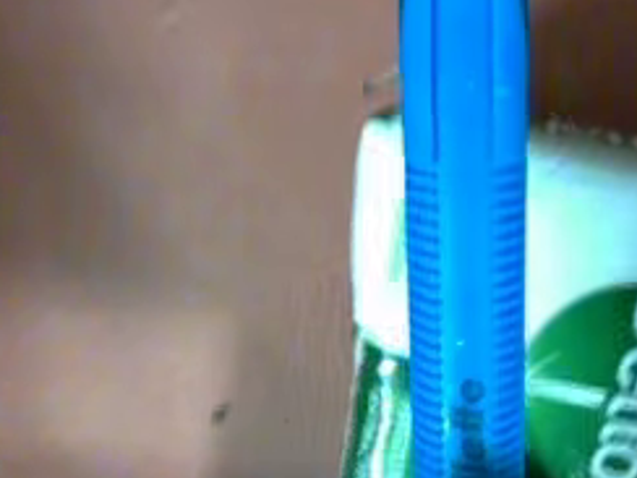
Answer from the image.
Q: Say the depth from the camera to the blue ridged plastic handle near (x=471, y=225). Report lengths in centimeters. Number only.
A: 6.9
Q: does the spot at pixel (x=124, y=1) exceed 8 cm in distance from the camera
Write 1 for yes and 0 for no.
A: 1
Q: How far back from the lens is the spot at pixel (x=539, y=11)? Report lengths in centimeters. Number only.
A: 10.6
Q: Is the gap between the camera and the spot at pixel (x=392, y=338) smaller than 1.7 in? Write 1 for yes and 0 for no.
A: 0
